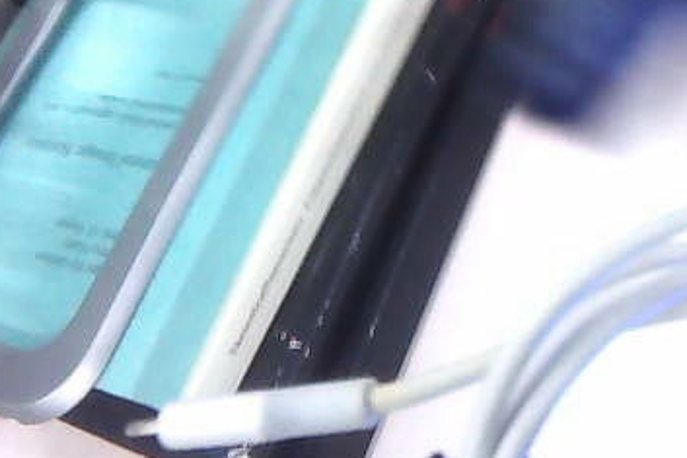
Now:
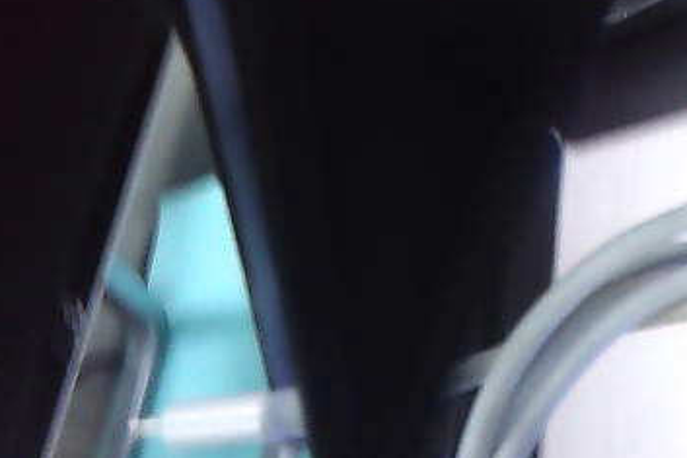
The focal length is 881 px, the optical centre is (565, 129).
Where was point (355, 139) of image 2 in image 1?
moved
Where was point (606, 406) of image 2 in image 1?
[540, 219]
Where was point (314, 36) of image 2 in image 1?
moved
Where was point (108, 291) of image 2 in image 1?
out of view
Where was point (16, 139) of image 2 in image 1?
out of view
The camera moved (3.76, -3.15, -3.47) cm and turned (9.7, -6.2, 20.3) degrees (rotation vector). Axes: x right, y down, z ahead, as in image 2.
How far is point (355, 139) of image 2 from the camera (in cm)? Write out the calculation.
In image 1: it moved, so can't triangulate
Depth ≈ 9.1 cm
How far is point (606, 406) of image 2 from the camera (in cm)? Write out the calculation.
In image 1: (540, 219)
Lens distortion: small
Corrected for the turn = (540, 219) rotated by (-9.7, 6.2, -20.3) degrees = (695, 358)
Parallax in x = 695 − 606 = 89 px
Pixels from centre = 695 − 565 = 130 px
Depth = (focal length × move right − pixels from centre × move ahead) / parallax = (881 × 3.76 − 130 × (-3.47)) / 89 = (3312.56 − (-451.1)) / 89 = 3763.66 / 89 = 42.3 cm
